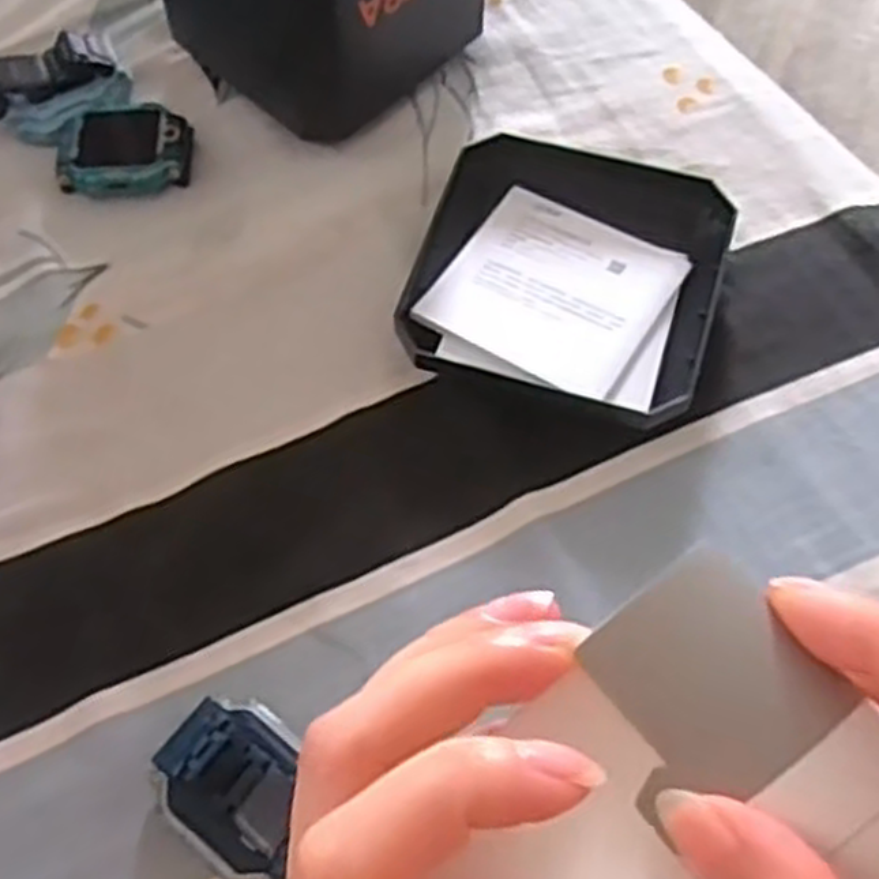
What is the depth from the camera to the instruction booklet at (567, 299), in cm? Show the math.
Opposite edges: (413, 304), (657, 375)
Real size across the line of sight ≈ 9.3 cm
Apparent size = √((657 − 413)² + (375 − 304)²) = 254 px
Focal length ≈ 1070 px
Depth = focal length × real size / apparent size = 1070 × 9.3 / 254 = 39.2 cm
